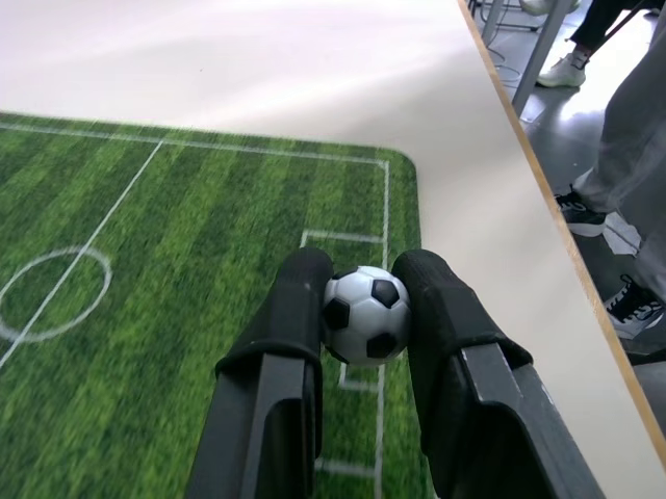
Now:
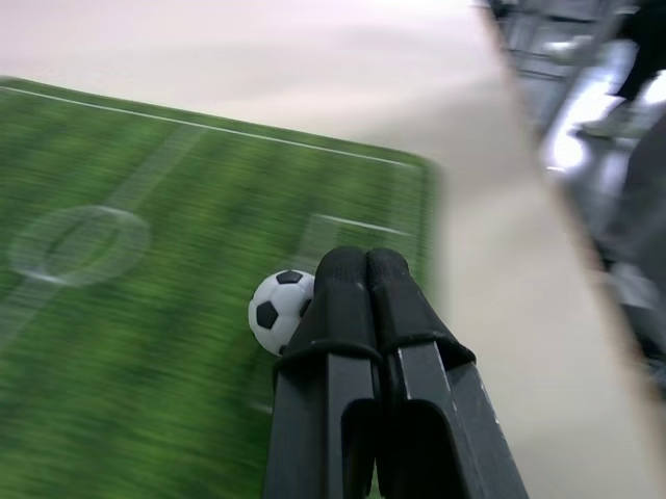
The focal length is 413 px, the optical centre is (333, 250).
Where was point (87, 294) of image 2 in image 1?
[66, 350]
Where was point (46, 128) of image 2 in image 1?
[3, 164]
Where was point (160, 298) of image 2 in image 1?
[143, 346]
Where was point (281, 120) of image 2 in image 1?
[249, 125]
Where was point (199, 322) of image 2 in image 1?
[185, 368]
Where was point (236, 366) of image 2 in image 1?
hidden
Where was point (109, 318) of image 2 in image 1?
[92, 374]
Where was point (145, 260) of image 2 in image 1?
[122, 304]
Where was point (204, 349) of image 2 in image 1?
[193, 397]
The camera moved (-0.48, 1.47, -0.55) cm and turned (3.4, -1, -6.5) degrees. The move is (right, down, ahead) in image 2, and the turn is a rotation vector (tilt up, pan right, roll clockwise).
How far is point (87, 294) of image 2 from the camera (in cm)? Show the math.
Match in image 1: (66, 350)
Lens distortion: small
Without the rotation = (66, 350) rotated by (-3.4, 1, 6.5) degrees = (61, 344)
Parallax in y = 344 - 294 = 50 px
Pixels from centre = 344 - 250 = 94 px
Depth = (focal length * move down - pixels from centre * move ahead) / parallax = (413 * 1.47 - 94 * (-0.55)) / 50 = (607.11 - (-51.7)) / 50 = 658.81 / 50 = 13.2 cm
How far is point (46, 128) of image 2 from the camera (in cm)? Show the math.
Match in image 1: (3, 164)
Lens distortion: small
Without the rotation = (3, 164) rotated by (-3.4, 1, 6.5) degrees = (29, 155)
Parallax in y = 155 - 128 = 27 px
Pixels from centre = 155 - 250 = -95 px
Depth = (focal length * move down - pixels from centre * move ahead) / parallax = (413 * 1.47 - (-95) * (-0.55)) / 27 = (607.11 - 52.25) / 27 = 554.86 / 27 = 20.6 cm
